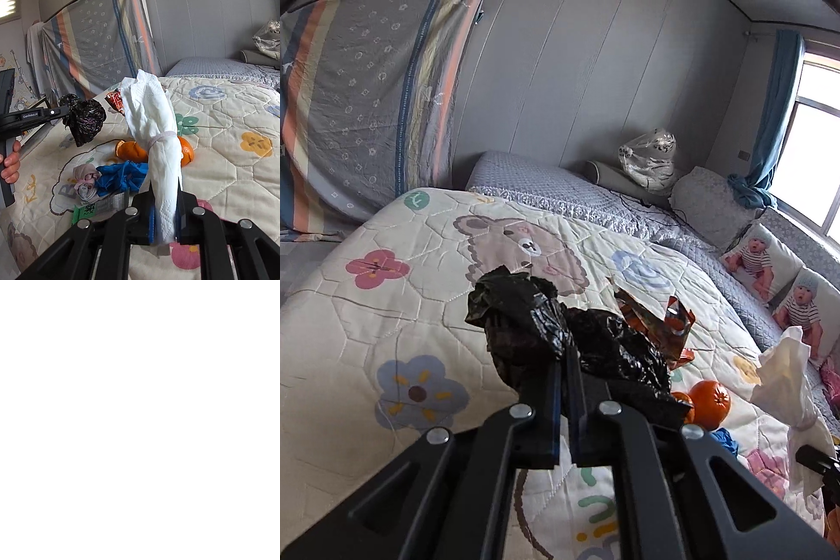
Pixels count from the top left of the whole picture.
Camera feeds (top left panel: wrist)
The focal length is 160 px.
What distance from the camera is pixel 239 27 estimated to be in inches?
48.85

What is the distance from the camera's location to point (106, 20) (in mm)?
1307

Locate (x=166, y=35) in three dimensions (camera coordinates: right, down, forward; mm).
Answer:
(292, -1348, 1666)

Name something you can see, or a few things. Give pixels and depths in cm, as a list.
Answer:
- green-and-silver packet (98, 209): 17.8 cm
- cartoon quilt (241, 179): 17.1 cm
- rolled white tissue wad (154, 129): 12.6 cm
- pinkish rag (86, 182): 22.0 cm
- blue glove (119, 179): 20.5 cm

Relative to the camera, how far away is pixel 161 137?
11.7 centimetres

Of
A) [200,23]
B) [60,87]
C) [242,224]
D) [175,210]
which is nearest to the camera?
[242,224]

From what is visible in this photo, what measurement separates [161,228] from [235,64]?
65.73 inches

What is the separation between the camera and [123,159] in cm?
27.3

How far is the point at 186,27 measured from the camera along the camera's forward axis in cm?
150.9

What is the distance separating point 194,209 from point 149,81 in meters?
0.14

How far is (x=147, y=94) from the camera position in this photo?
0.15m

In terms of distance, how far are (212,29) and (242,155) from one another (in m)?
1.97

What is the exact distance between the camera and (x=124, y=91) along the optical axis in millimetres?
153

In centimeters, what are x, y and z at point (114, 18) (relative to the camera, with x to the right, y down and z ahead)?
(-33.6, -129.1, 127.3)

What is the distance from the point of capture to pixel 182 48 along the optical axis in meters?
1.71

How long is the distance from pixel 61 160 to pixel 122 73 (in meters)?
1.56

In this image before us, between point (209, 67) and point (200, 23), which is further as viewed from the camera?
point (200, 23)

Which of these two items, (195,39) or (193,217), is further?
(195,39)
